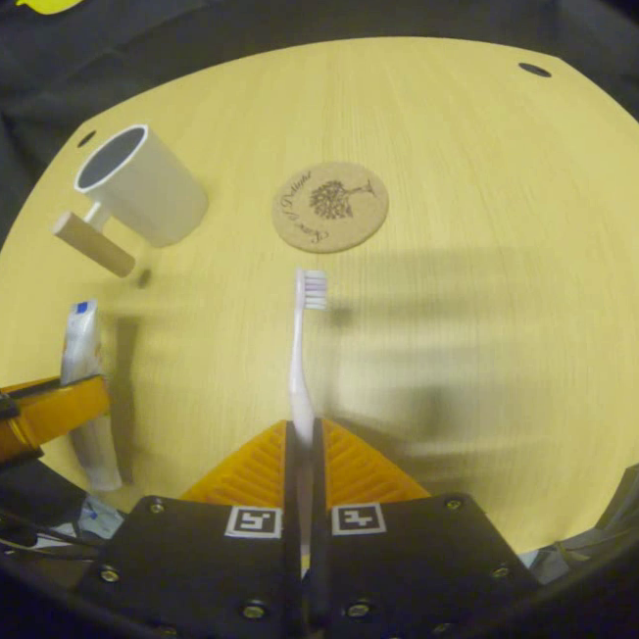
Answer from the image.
The round cork coaster at (329, 204) measures 77 mm across.
In the comparison between the round cork coaster at (329, 204) and the white cup at (133, 179), the closer to the camera is the white cup.
The camera is separated from the white toothbrush at (313, 279) by 148 mm.
